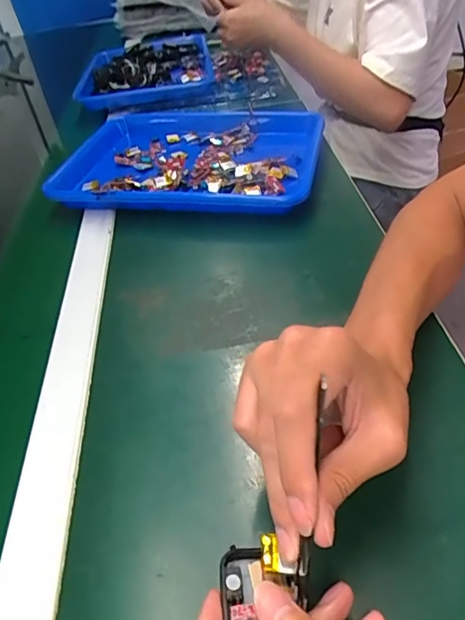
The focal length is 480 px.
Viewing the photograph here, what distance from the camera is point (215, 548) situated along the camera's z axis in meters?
0.289

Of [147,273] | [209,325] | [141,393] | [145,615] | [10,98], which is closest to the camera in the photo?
[145,615]

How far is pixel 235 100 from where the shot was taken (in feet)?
2.763

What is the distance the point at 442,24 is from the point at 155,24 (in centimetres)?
77.1

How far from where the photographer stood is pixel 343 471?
234mm

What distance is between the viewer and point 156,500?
1.021 feet

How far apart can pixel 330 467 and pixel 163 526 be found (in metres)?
0.126

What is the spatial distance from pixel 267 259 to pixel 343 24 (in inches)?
20.79

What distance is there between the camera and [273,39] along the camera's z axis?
843 millimetres

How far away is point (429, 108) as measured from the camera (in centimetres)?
86.8

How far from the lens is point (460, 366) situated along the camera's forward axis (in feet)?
1.178

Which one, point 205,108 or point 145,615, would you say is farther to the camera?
point 205,108

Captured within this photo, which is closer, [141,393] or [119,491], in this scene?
[119,491]

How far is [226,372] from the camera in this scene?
392 millimetres

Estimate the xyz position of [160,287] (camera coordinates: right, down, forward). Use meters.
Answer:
(-0.071, -0.023, 0.473)

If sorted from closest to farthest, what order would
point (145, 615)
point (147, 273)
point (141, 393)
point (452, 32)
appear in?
point (145, 615), point (141, 393), point (147, 273), point (452, 32)

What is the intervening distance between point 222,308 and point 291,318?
0.064 meters

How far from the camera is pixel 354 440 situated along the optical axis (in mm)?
242

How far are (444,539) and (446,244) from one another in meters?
0.229

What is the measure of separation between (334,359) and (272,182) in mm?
388

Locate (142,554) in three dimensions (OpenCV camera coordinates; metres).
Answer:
(-0.054, 0.147, 0.287)

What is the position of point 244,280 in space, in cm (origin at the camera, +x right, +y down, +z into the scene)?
(1.2, -3.0, 47.5)

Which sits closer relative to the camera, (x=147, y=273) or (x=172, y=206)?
(x=147, y=273)
